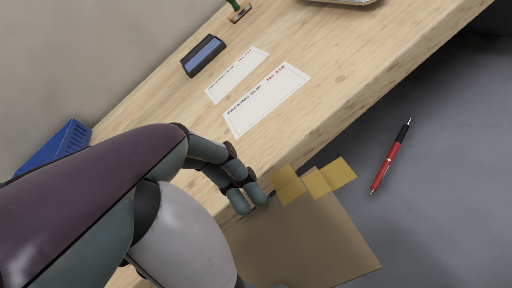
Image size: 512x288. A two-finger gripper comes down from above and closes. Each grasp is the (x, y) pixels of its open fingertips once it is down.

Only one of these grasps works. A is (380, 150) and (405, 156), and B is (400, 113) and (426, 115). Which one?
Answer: A

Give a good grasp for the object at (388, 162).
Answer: [[379, 151], [404, 158]]

